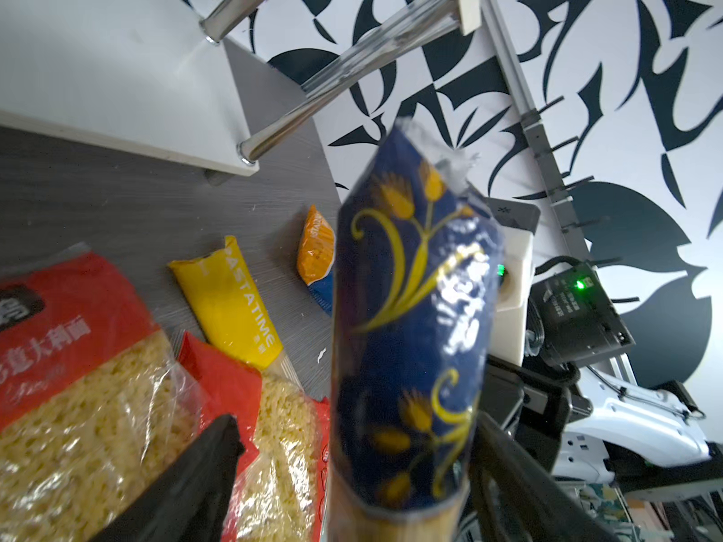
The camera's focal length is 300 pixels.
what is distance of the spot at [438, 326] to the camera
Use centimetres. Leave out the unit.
6.7
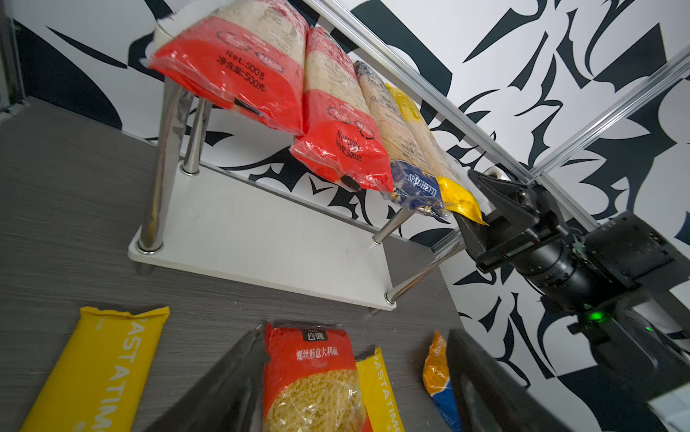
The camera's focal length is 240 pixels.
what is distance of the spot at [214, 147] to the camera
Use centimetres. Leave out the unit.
56.5
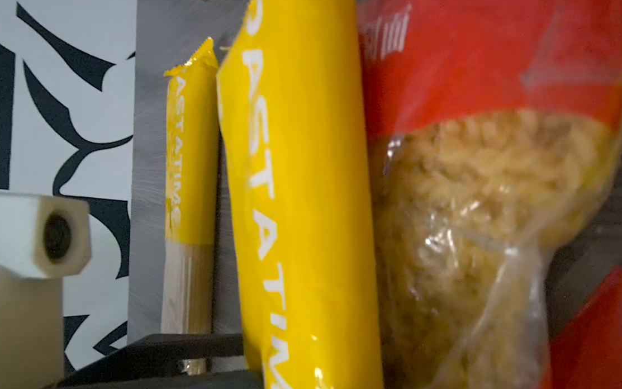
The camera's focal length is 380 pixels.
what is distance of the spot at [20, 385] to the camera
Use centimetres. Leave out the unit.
15.1
